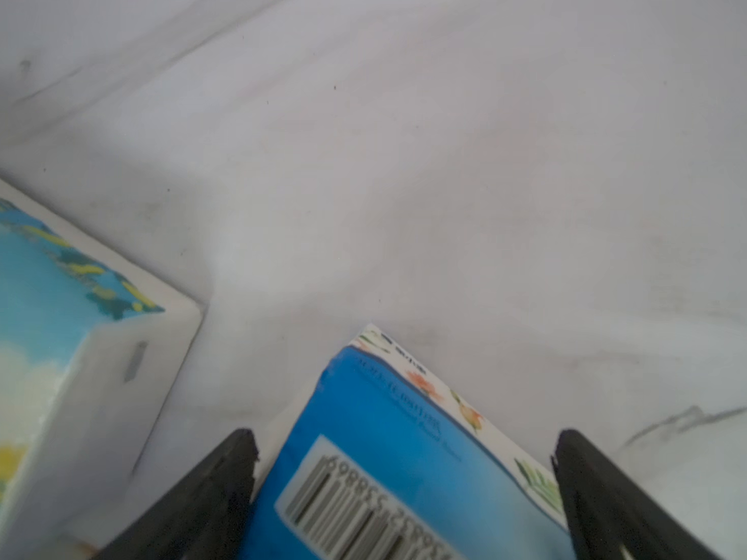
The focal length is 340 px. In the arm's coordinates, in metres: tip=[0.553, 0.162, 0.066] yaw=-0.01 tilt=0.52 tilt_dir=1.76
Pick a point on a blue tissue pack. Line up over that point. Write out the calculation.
Blue tissue pack: at (403, 493)
Going straight down, the gripper lands at: (405, 453)
Offset right in the image ~ 0.002 m
Offset up in the image ~ -0.001 m
Image right, in the arm's axes = (cos(yaw), sin(yaw)) = (cos(-0.01), sin(-0.01)) = (1.000, -0.010)
Image up, in the arm's axes = (-sin(yaw), cos(yaw)) = (0.010, 1.000)
Move = offset right * image right + offset up * image up = 0.002 * (1.000, -0.010) + (-0.001) * (0.010, 1.000) = (0.002, -0.001) m
Target = tip + move = (0.553, 0.162) + (0.002, -0.001) = (0.555, 0.161) m
Distance to move = sqrt(0.002**2 + (-0.001)**2) = 0.002 m
Lined up before moving (within 0.02 m)? 0.002 < 0.02, so yes
